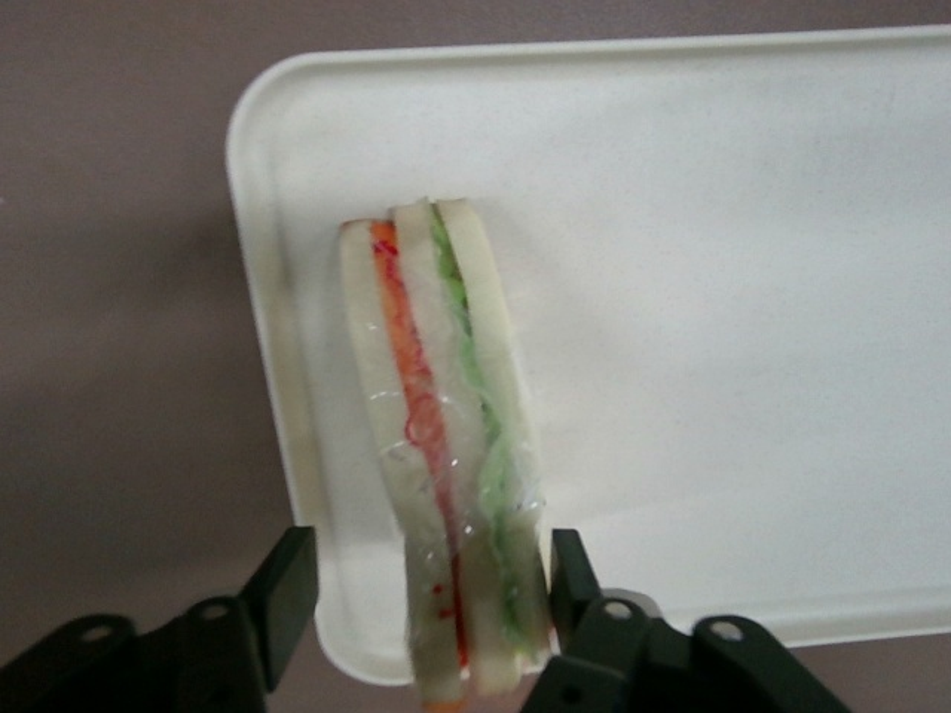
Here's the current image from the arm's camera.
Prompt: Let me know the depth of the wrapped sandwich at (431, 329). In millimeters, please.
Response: Around 158 mm.

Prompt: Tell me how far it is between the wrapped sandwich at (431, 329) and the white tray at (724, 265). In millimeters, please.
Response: Around 129 mm.

